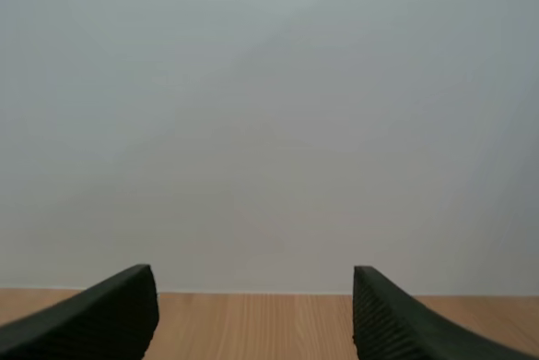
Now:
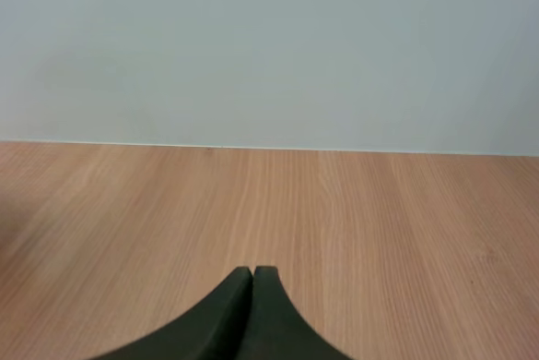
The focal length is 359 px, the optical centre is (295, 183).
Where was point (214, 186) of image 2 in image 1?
[192, 337]
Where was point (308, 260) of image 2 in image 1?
out of view
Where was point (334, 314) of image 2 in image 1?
out of view
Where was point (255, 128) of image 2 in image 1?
[234, 275]
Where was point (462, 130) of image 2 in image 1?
[426, 273]
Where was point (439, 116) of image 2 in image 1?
[403, 261]
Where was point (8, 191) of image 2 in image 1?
out of view
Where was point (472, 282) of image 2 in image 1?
out of view
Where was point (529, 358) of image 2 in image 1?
out of view
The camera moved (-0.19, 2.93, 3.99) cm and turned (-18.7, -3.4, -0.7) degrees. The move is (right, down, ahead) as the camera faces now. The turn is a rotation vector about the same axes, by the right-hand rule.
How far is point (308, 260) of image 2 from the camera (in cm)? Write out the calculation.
Same point in image 1: out of view, so can't triangulate
Depth ≈ 29.3 cm
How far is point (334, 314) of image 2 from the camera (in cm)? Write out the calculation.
Same point in image 1: out of view, so can't triangulate
Depth ≈ 25.2 cm
